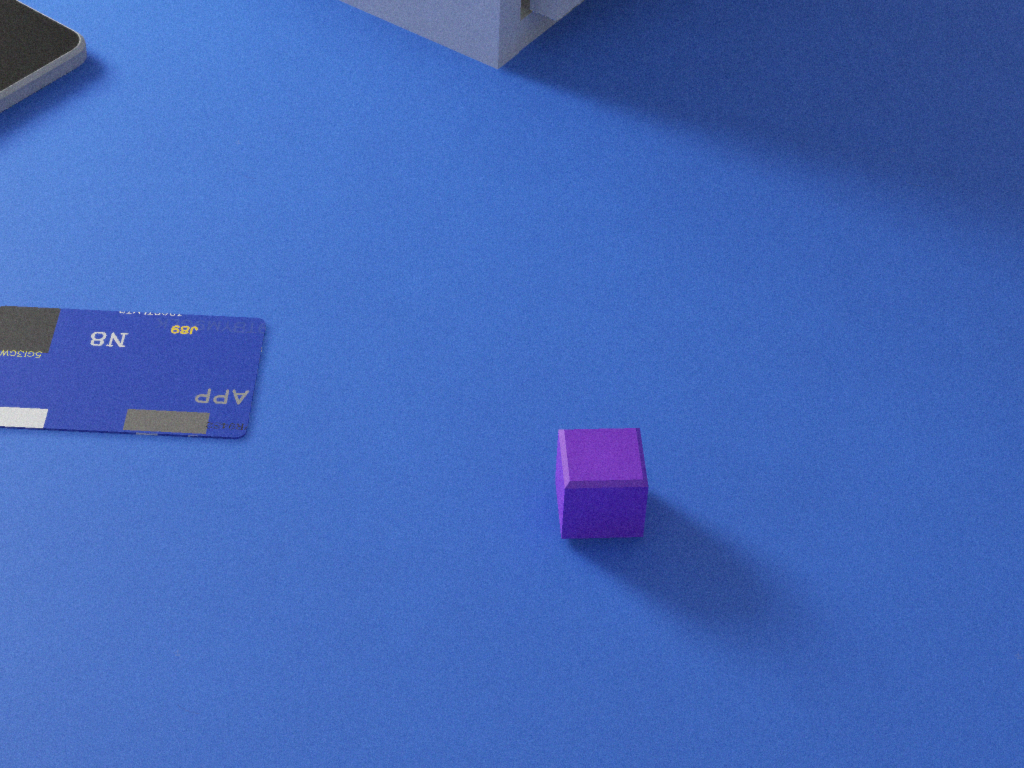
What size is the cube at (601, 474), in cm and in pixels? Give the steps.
True span: about 3.1 cm
Edge pixels: (600, 429), (603, 537)
Apparent span = sqrt((603 - 600)^2 + (537 - 429)^2) = 108 px
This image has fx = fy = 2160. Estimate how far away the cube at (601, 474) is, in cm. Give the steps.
Depth = focal length * true span / apparent span = 2160 * 3.1 / 108 = 62.0 cm
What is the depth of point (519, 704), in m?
0.573
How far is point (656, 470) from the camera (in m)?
0.639
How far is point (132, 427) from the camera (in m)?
0.644
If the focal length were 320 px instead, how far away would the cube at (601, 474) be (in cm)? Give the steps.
Depth = focal length * true span / apparent span = 320 * 3.1 / 108 = 9.2 cm
